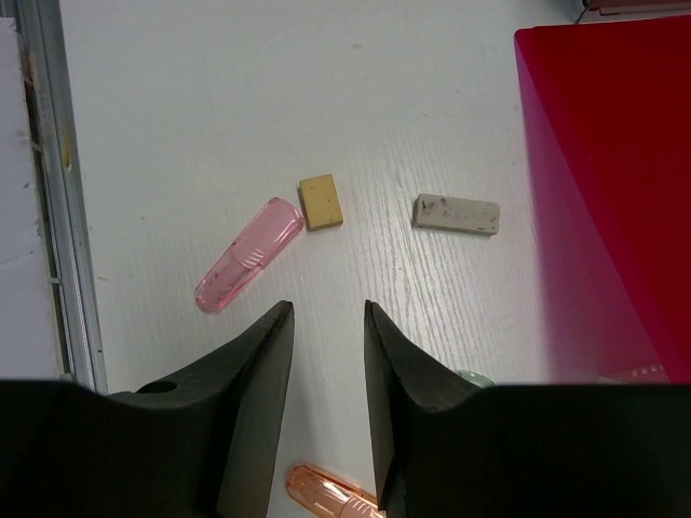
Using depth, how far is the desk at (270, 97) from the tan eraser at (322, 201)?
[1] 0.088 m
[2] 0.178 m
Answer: 1
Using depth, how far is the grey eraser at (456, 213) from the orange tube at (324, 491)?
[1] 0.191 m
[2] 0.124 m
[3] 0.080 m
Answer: 1
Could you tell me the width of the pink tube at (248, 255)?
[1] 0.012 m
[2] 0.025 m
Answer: 2
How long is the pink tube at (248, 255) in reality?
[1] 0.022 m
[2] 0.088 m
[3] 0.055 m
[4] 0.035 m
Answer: 2
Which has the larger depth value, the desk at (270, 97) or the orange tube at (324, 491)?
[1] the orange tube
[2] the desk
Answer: 2
